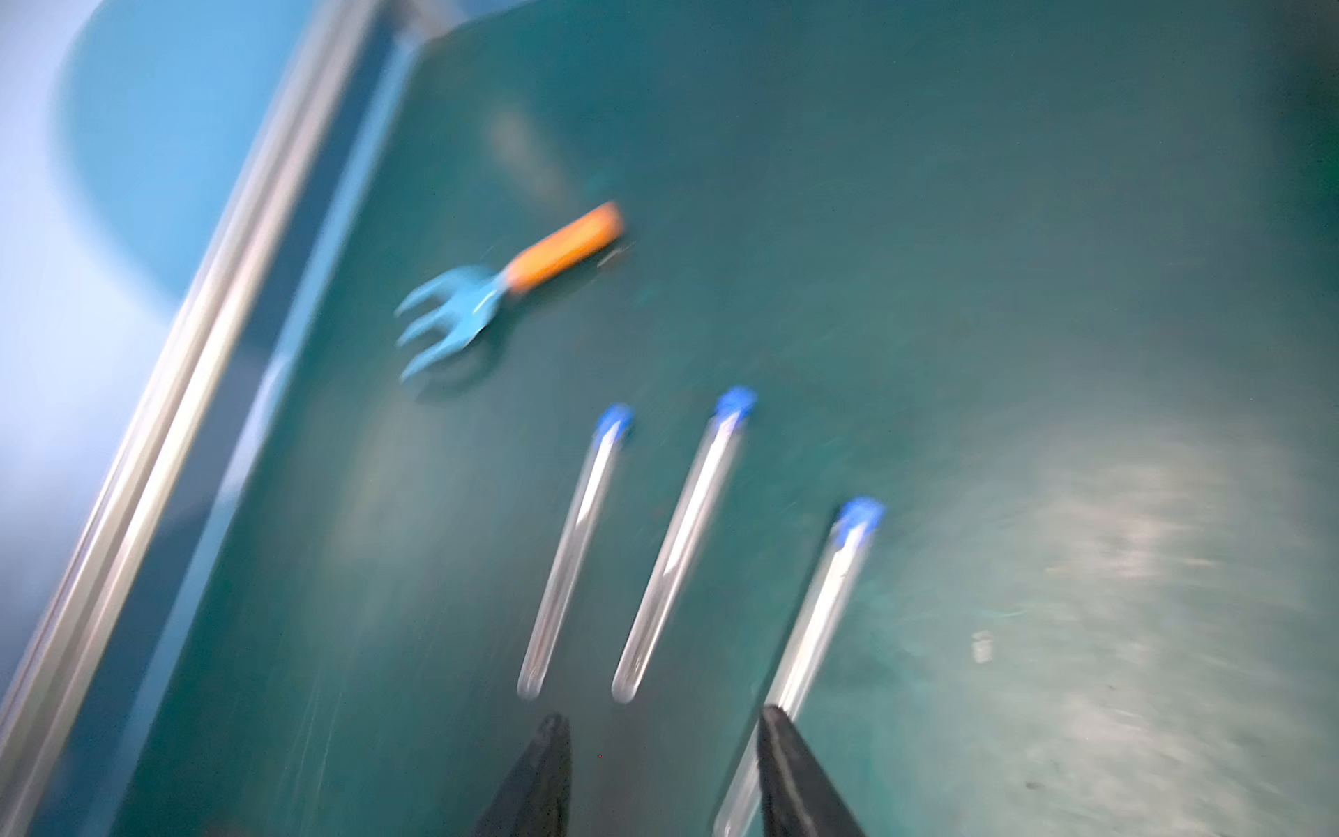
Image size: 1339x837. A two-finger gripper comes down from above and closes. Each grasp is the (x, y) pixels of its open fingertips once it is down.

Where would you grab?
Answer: [[492, 359], [508, 258]]

